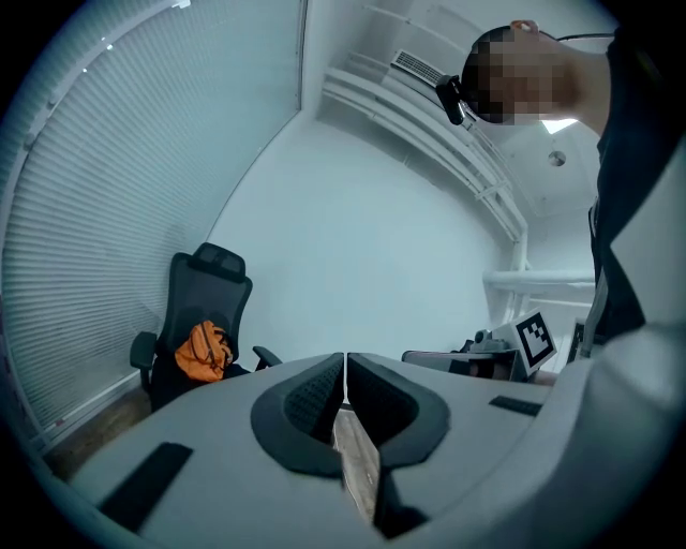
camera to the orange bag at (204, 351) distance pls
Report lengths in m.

0.57

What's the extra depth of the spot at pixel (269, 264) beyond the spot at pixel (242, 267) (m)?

0.23

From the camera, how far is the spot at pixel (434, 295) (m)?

1.54

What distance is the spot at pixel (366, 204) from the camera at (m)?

1.42

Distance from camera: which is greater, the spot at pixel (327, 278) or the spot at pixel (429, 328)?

spot at pixel (429, 328)

